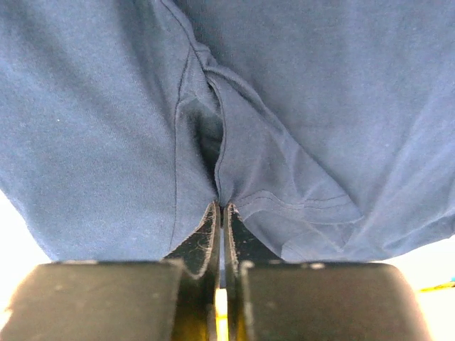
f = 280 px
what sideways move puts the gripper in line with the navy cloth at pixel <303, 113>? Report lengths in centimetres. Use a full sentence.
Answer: Centering the tool tip on the navy cloth at pixel <303, 113> calls for a sideways translation of 4.6 centimetres right.
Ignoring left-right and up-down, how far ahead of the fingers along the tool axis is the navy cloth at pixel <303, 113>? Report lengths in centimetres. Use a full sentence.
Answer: Along the tool axis, the navy cloth at pixel <303, 113> sits beyond the tool tip by 4.6 centimetres.
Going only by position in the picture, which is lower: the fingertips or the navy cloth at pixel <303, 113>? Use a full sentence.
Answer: In the picture, the fingertips appear lower than the navy cloth at pixel <303, 113>.
